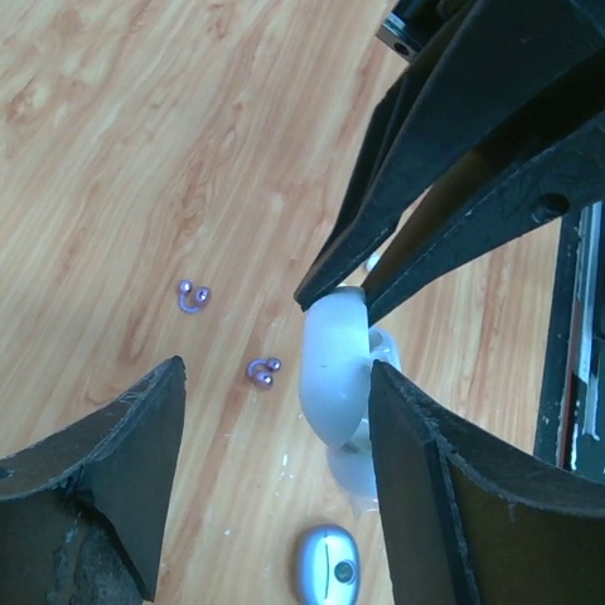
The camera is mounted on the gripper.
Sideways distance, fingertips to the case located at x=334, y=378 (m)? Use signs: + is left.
-0.016
